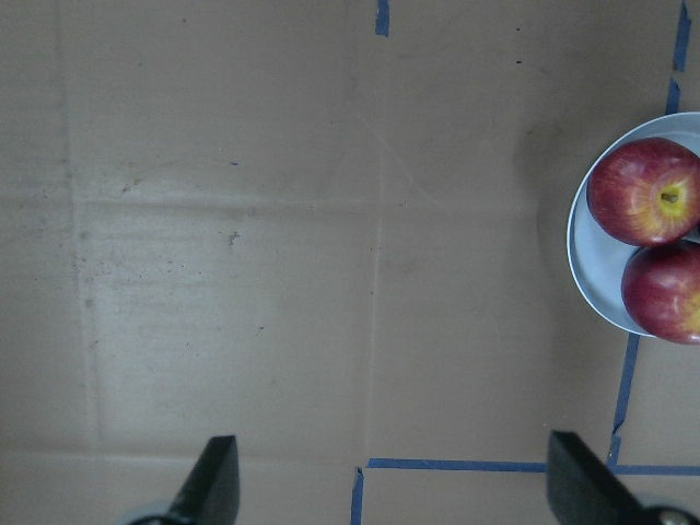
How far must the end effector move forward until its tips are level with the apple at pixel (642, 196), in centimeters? The apple at pixel (642, 196): 20.4 centimeters.
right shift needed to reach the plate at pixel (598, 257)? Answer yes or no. yes
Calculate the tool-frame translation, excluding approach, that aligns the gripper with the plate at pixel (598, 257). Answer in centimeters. Move the gripper 19.3 centimeters right and 3.5 centimeters up.
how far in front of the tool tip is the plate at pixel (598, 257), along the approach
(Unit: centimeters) 27.4 centimeters from the fingertips.
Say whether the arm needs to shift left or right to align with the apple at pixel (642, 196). Right, that's it.
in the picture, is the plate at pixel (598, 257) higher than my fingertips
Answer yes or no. Yes.
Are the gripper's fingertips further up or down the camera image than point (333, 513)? The gripper's fingertips are further up in the camera image.
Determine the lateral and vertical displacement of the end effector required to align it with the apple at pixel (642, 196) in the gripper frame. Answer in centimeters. It's 18.8 centimeters right and 8.4 centimeters up.
